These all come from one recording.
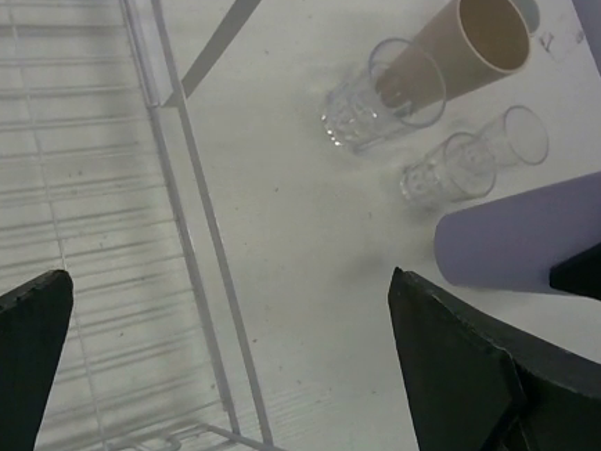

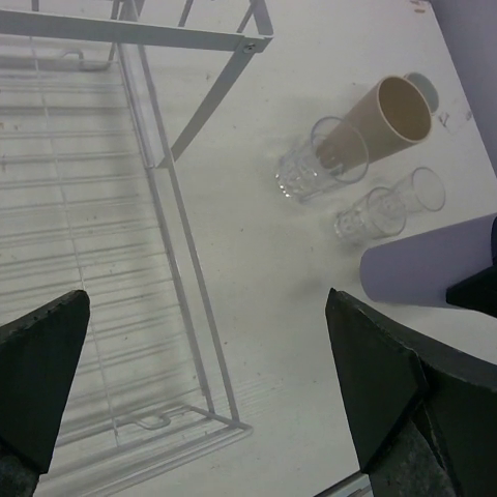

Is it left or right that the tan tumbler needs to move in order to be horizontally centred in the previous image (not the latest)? left
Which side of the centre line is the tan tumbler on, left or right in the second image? right
